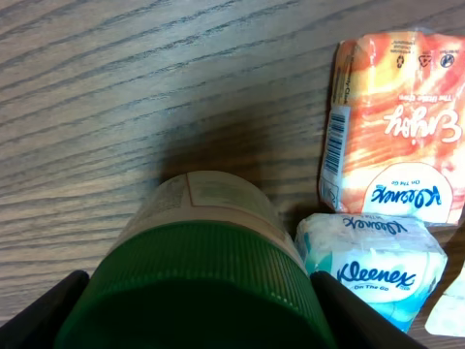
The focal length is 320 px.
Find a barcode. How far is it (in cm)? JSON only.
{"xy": [335, 142], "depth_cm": 13.6}
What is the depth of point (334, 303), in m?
0.074
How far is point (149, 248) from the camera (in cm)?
7.0
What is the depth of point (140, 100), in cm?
15.0
